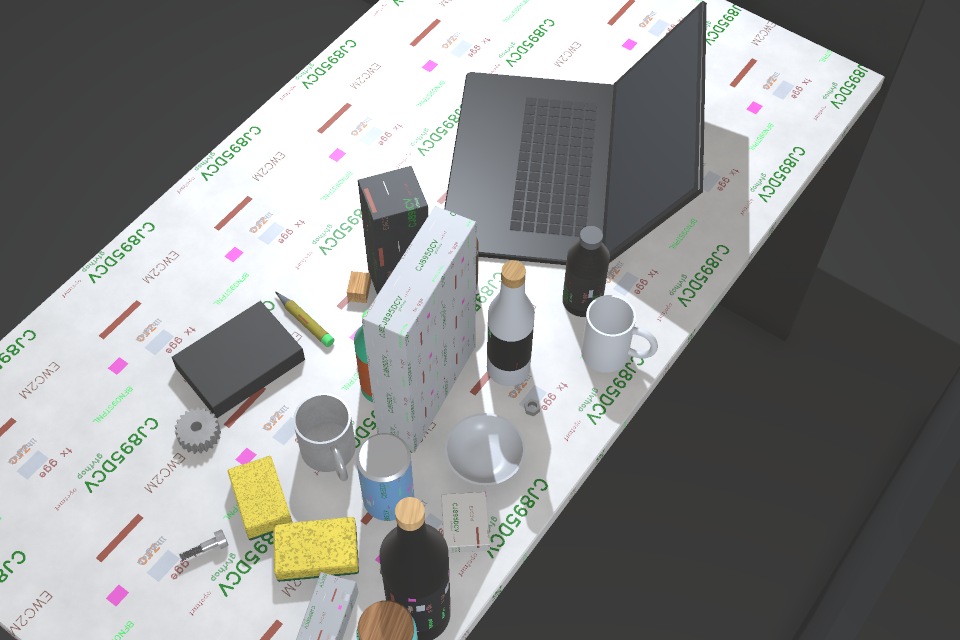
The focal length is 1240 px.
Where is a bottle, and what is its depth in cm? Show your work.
Location: (510, 328)
Endpoints: (488, 322), (533, 324)
Span in the image = √((533 - 488)² + (324 - 322)²) = 45 px
Real span ≈ 5.7 cm
Distance = focal length × real span / span in the image = 1240 × 5.7 / 45 = 157.1 cm
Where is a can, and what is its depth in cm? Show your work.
Location: (384, 474)
Endpoints: (359, 479), (411, 474)
Span in the image = √((411 - 359)² + (479 - 474)²) = 52 px
Real span ≈ 6.3 cm
Distance = focal length × real span / span in the image = 1240 × 6.3 / 52 = 150.2 cm
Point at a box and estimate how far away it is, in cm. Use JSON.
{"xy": [422, 326], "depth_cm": 144.0}
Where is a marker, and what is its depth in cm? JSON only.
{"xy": [306, 320], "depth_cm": 172.6}
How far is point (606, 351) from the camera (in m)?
1.656
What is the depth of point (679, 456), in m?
2.524
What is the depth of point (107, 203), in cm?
286.7
